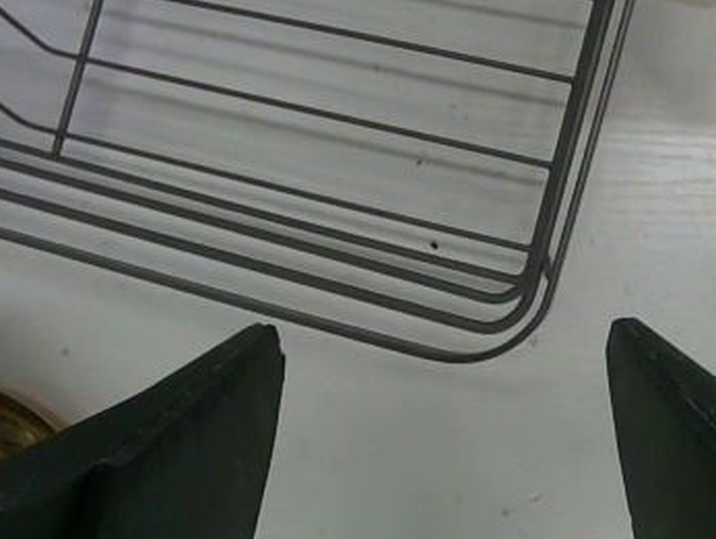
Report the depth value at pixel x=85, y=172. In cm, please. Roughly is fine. Roughly 36 cm from the viewpoint.
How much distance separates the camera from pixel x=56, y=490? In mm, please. It's about 80 mm away.
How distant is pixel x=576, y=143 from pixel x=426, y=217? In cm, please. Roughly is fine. I'd say 6 cm.
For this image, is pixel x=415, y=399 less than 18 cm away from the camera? no
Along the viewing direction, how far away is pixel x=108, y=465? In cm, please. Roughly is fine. Its depth is about 9 cm.
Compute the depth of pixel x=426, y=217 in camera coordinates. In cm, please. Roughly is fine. I'd say 31 cm.
